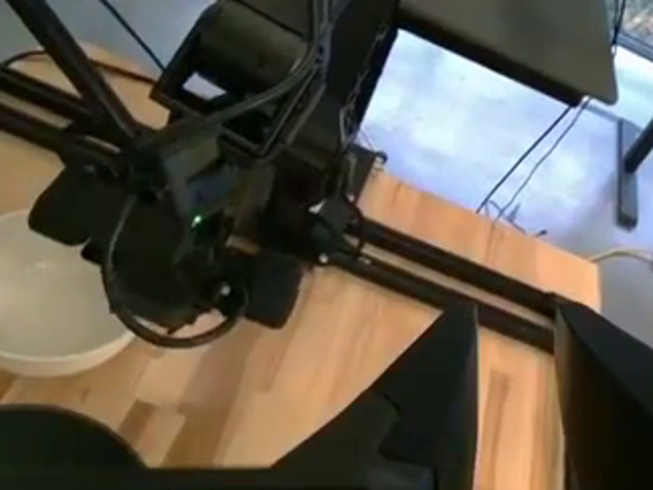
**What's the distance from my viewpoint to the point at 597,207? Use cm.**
248.4 centimetres

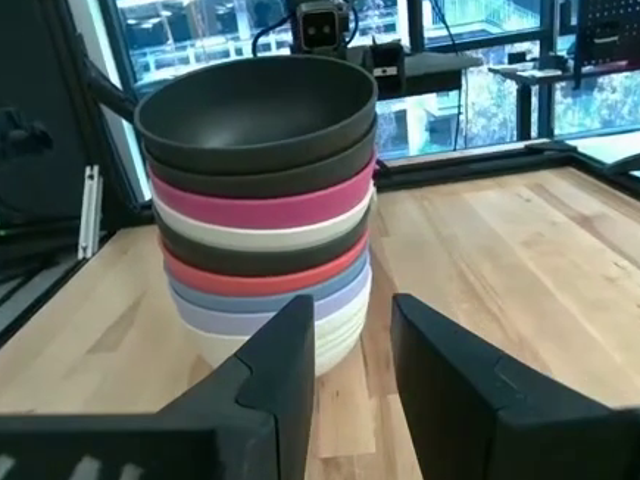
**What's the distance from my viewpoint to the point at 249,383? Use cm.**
6.5 centimetres

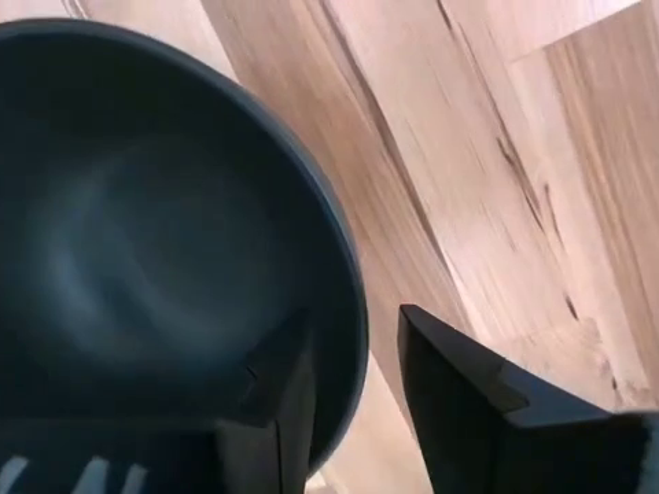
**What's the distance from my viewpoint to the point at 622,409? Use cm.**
18.2 centimetres

